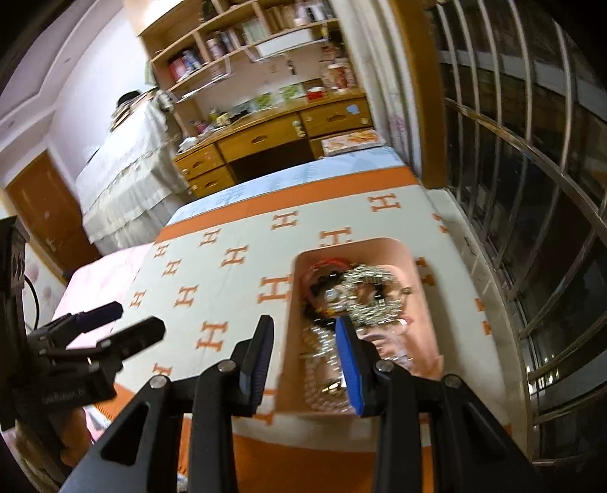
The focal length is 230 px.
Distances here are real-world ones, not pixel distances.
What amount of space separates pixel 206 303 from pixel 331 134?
3.348ft

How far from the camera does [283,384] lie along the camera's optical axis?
0.570 ft

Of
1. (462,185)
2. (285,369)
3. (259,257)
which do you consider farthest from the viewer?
(462,185)

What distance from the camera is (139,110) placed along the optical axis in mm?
1026

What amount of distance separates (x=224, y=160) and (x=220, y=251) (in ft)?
3.308

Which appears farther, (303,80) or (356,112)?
(303,80)

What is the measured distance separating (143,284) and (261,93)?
1506mm

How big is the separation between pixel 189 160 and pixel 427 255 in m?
1.391

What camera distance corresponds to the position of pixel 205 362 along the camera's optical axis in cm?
25.7

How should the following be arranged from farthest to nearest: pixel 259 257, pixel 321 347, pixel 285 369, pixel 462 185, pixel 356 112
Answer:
pixel 356 112 > pixel 462 185 > pixel 259 257 > pixel 321 347 > pixel 285 369

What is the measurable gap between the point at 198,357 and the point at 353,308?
0.684 ft

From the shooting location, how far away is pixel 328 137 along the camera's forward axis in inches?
40.71

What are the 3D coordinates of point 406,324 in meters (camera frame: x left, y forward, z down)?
(-0.103, 0.211, 0.063)

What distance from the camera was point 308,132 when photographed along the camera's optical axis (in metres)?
1.030

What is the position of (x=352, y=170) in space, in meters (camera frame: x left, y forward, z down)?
(-0.101, 0.456, -0.191)

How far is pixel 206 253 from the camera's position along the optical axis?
0.420 metres

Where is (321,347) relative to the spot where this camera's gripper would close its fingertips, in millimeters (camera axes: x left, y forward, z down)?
(-16, 94, 50)

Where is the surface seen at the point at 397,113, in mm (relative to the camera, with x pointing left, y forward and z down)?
(-429, 851, -686)

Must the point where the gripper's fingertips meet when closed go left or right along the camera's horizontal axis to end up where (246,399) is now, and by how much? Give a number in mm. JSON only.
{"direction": "left", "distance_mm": 20}

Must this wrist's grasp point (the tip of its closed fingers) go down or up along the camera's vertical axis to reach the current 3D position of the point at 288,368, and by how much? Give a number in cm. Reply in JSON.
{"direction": "down", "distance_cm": 5.7}

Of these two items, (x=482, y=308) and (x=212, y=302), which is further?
(x=212, y=302)

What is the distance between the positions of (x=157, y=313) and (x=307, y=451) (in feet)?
1.114

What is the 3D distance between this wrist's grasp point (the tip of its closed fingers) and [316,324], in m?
0.110

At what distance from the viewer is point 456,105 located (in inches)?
19.79

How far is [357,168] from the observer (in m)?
0.457

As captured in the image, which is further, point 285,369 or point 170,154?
point 170,154

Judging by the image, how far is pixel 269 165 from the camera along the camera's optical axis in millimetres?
1347
